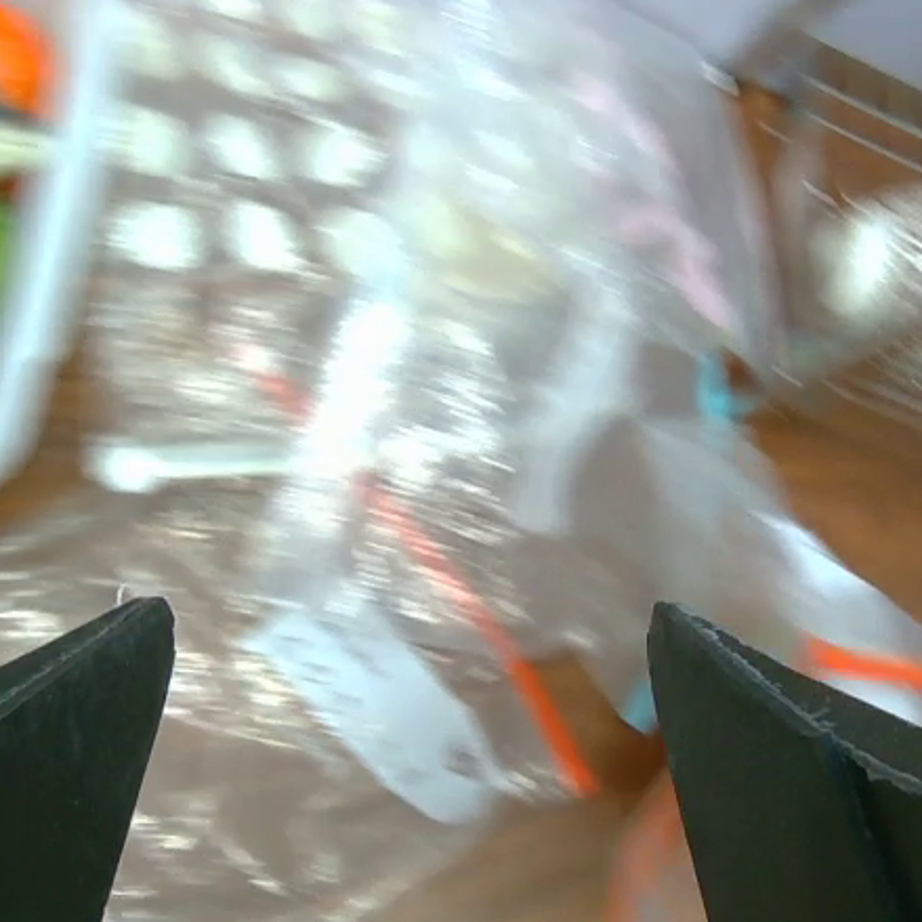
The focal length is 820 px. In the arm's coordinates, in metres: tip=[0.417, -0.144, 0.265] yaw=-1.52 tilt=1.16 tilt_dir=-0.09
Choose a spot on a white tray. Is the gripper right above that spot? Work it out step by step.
White tray: at (43, 332)
Spot straight below the gripper: (265, 687)
Error right in the picture ~ -0.093 m
Error up in the picture ~ 0.113 m
Picture right, in the arm's axes = (cos(yaw), sin(yaw)) = (cos(-1.52), sin(-1.52)) = (0.051, -0.999)
Picture up, in the arm's axes = (-sin(yaw), cos(yaw)) = (0.999, 0.051)
Move = error right * picture right + error up * picture up = -0.093 * (0.051, -0.999) + 0.113 * (0.999, 0.051) = (0.108, 0.099) m
New position = tip + move = (0.417, -0.144) + (0.108, 0.099) = (0.525, -0.045) m
Length of the move = sqrt(0.108**2 + 0.099**2) = 0.147 m
Lined up (within 0.02 m)? 0.147 >= 0.02, so no
